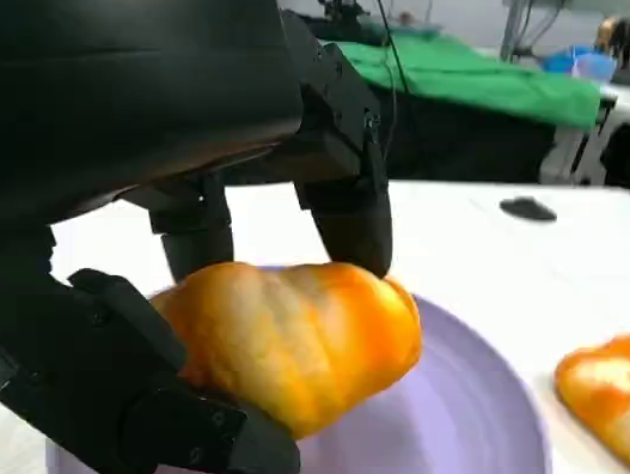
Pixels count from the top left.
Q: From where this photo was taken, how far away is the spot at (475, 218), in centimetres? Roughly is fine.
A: 49
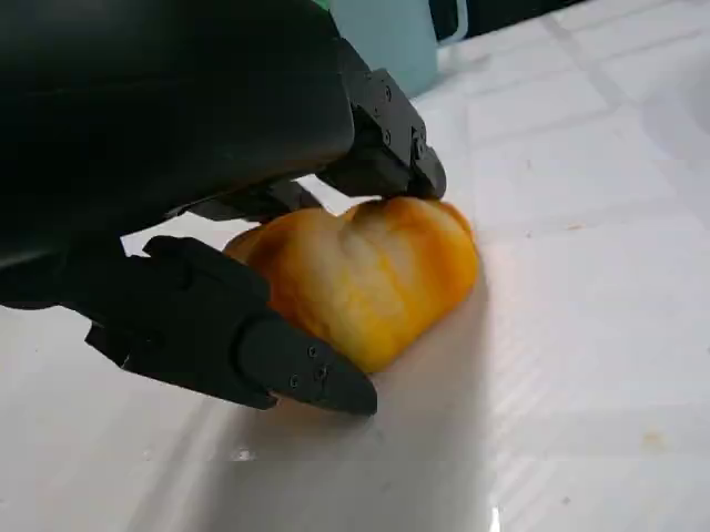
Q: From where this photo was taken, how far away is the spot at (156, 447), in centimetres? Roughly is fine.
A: 16
